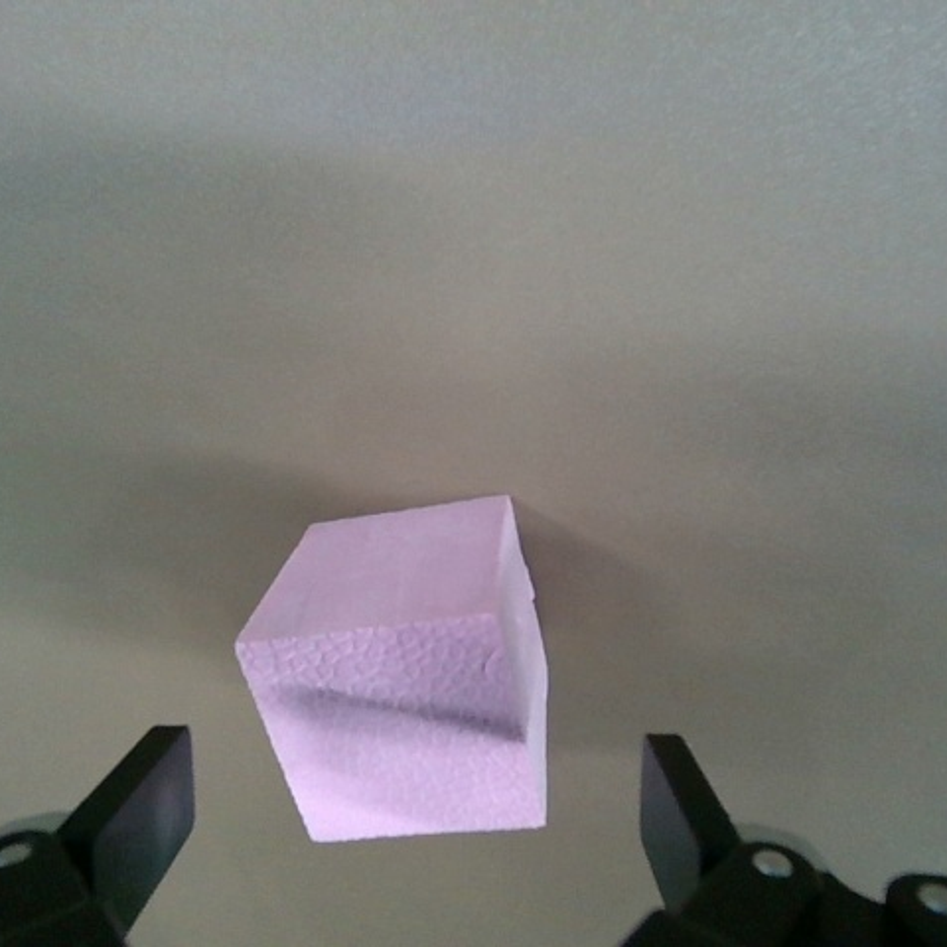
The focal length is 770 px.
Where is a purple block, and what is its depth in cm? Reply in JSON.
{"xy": [391, 646], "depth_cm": 15.9}
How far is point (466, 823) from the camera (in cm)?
17.7
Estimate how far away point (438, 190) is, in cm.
17.7
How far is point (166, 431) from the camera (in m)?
0.21
